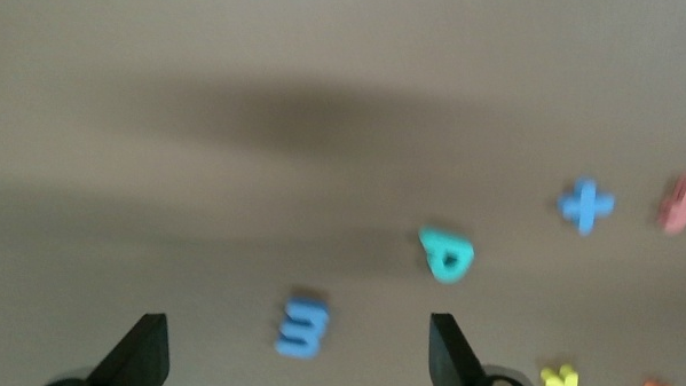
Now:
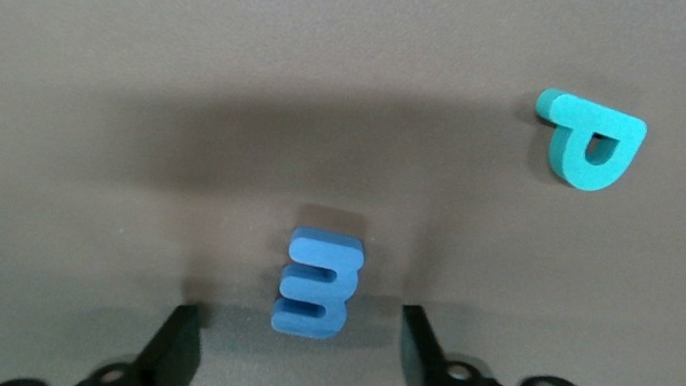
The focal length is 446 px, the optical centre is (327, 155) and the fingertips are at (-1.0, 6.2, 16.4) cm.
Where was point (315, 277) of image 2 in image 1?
[301, 325]
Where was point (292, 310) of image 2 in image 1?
[289, 343]
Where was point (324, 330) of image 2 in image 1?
[307, 354]
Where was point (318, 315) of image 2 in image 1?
[304, 346]
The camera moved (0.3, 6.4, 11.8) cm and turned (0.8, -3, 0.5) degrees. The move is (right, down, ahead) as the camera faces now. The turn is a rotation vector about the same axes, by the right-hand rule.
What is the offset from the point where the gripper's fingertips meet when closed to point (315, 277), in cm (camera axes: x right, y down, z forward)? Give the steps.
Match in image 1: (301, 325)
Lens distortion: small
With the camera's turn undone = (301, 325) rotated by (-0.8, 3, -0.5) degrees = (326, 332)
Parallax in y = 332 - 277 = 55 px
Pixels from centre = 332 - 155 = 177 px
Depth = (focal length · move down - pixels from centre · move ahead) / parallax = (446 · 6.4 - 177 · 11.8) / 55 = (2854.4 - 2088.6) / 55 = 765.8 / 55 = 13.9 cm
Right of the camera = (x - centre x) · depth / focal length = (315 - 327) · 13.9 / 446 = -0.4 cm
Down from the camera = (y - centre y) · depth / focal length = (277 - 155) · 13.9 / 446 = 3.8 cm
Offset = (right, down, depth) - fingertips = (-0.4, 3.8, 13.9) - (-1.0, 6.2, 16.4) = (0.6, -2.4, -2.5) cm
Is that point where the fingertips would close? no
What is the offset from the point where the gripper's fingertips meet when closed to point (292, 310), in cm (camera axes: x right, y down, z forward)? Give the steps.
Match in image 1: (289, 343)
Lens distortion: small
With the camera's turn undone = (289, 343) rotated by (-0.8, 3, -0.5) degrees = (314, 350)
Parallax in y = 350 - 310 = 40 px
Pixels from centre = 350 - 155 = 195 px
Depth = (focal length · move down - pixels from centre · move ahead) / parallax = (446 · 6.4 - 195 · 11.8) / 40 = (2854.4 - 2301) / 40 = 553.4 / 40 = 13.8 cm
Right of the camera = (x - centre x) · depth / focal length = (292 - 327) · 13.8 / 446 = -1.1 cm
Down from the camera = (y - centre y) · depth / focal length = (310 - 155) · 13.8 / 446 = 4.8 cm
Offset = (right, down, depth) - fingertips = (-1.1, 4.8, 13.8) - (-1.0, 6.2, 16.4) = (-0.1, -1.4, -2.6) cm
Is that point where the fingertips would close? maybe
